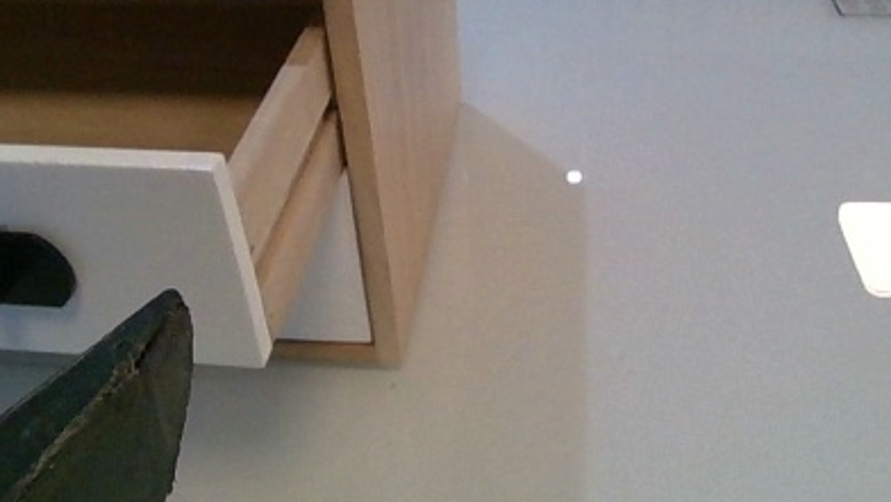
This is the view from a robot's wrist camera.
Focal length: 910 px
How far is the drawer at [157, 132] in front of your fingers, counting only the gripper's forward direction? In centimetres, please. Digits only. 26.0
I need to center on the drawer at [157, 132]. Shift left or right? left
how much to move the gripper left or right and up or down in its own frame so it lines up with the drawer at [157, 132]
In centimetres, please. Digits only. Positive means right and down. [-15.2, 12.8]
